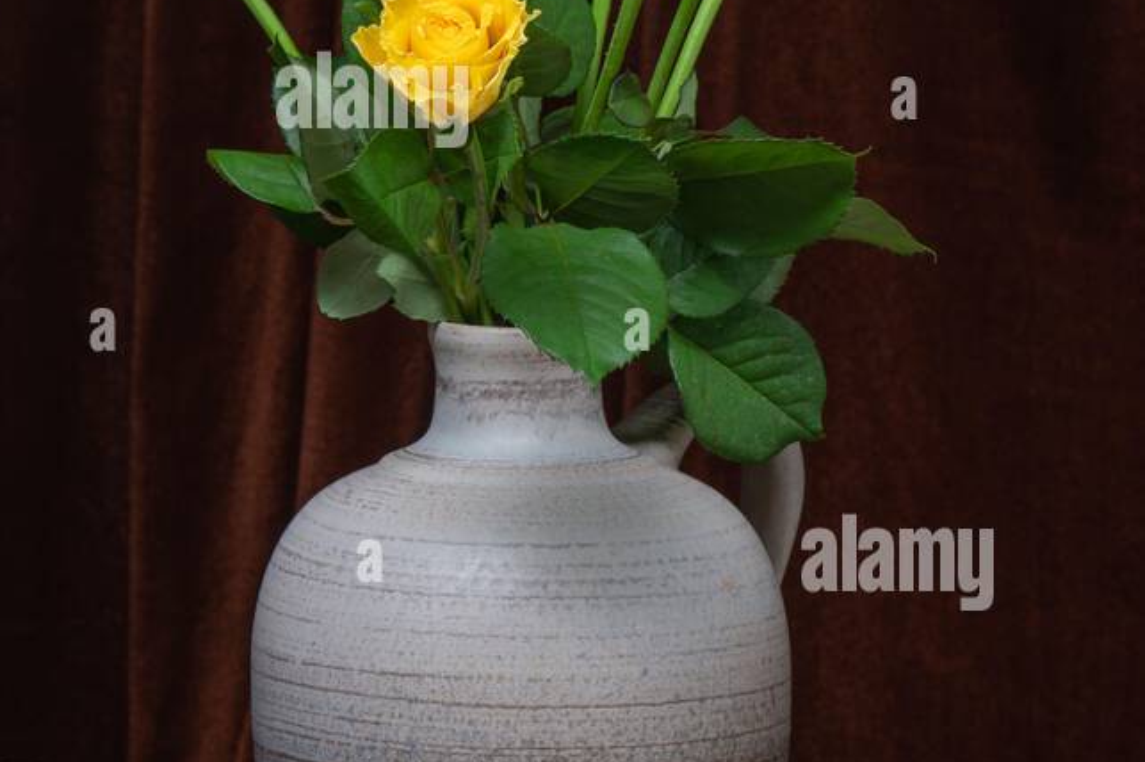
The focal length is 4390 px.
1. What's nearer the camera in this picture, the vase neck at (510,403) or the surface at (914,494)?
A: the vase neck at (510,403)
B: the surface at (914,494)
A
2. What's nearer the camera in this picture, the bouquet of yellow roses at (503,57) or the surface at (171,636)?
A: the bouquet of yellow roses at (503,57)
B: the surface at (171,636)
A
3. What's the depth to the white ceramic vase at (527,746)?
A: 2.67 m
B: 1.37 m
B
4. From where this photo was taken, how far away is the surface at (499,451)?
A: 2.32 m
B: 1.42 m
B
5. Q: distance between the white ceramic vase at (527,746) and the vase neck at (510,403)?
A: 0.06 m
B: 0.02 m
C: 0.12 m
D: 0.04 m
C
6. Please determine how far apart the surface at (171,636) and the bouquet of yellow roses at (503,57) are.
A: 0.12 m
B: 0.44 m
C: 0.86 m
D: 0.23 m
B
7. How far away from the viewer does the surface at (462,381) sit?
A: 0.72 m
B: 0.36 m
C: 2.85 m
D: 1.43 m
D
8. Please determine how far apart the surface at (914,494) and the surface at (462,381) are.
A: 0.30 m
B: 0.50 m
A
